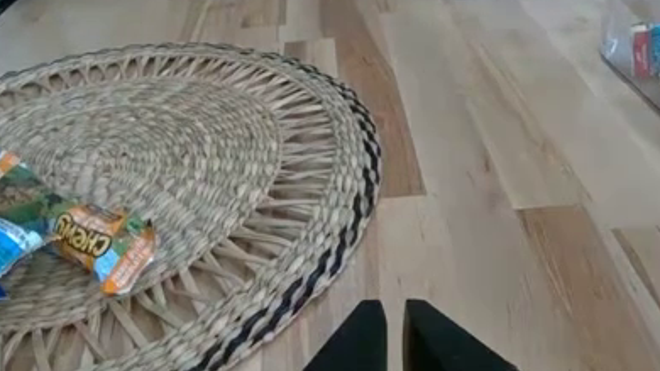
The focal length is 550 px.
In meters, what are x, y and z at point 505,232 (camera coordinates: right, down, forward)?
(0.092, 0.025, 0.284)

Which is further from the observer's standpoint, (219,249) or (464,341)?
(219,249)

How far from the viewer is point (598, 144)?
33.9 centimetres

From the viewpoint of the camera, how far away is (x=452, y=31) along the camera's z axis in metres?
0.49

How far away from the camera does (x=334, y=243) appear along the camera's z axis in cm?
28.2

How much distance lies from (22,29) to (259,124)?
0.35 m

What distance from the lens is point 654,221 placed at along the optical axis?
282 mm

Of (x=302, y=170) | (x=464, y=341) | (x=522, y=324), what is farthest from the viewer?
(x=302, y=170)

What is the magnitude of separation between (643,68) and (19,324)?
0.43 metres

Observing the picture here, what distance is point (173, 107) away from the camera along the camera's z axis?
1.339 ft

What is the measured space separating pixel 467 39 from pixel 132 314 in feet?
1.17

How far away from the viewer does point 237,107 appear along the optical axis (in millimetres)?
401

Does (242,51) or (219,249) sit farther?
(242,51)

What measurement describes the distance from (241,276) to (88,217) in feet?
0.26

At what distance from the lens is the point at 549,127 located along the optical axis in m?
0.36

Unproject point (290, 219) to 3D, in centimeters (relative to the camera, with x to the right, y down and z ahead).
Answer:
(-2.2, 1.9, 29.9)

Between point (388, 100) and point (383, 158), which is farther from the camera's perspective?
point (388, 100)

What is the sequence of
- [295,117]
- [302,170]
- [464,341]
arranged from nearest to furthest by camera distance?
[464,341] → [302,170] → [295,117]

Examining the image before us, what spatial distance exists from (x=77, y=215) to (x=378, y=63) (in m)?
0.27

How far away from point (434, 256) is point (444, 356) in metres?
0.20

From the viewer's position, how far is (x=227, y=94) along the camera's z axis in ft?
1.38

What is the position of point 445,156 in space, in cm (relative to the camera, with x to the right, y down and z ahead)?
(7.2, -1.7, 34.2)

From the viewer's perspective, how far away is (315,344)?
0.776 feet
